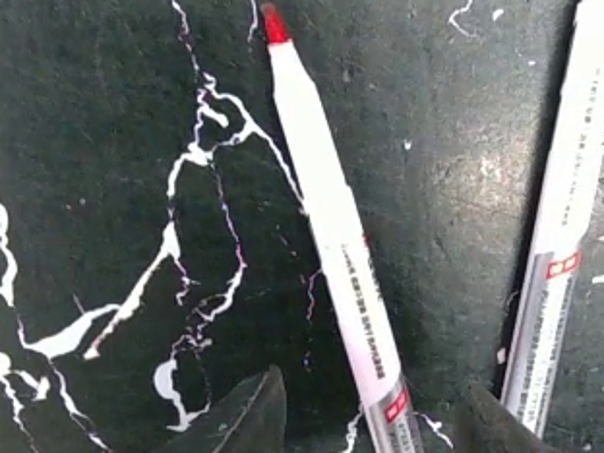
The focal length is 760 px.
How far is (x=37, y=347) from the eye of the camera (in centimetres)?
16.6

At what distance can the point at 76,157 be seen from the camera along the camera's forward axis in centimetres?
15.3

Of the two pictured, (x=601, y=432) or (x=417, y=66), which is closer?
(x=417, y=66)

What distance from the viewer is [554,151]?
0.144 m

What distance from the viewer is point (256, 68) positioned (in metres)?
0.148

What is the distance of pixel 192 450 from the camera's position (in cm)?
10.3

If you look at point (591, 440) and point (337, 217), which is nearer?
point (337, 217)

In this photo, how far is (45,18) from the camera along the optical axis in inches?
5.74

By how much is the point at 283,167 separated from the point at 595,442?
0.322ft

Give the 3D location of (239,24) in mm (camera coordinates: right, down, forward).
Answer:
(-11, -37, 145)

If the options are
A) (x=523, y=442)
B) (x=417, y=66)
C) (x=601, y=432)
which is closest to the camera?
(x=523, y=442)

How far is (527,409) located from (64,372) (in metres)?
0.101

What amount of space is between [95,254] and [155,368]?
2.8 centimetres

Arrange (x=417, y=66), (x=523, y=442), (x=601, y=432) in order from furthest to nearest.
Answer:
1. (x=601, y=432)
2. (x=417, y=66)
3. (x=523, y=442)

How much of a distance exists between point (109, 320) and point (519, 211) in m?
0.089

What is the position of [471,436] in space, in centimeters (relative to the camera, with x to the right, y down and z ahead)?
(2.8, 3.5, 12.1)

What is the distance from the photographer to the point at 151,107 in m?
0.150

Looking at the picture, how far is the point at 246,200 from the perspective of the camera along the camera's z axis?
0.510ft

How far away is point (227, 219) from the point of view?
0.514 feet

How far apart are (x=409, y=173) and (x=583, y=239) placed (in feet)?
0.132

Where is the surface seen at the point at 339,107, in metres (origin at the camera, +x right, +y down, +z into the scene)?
(0.008, -0.023, 0.149)

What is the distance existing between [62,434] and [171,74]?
0.085 metres
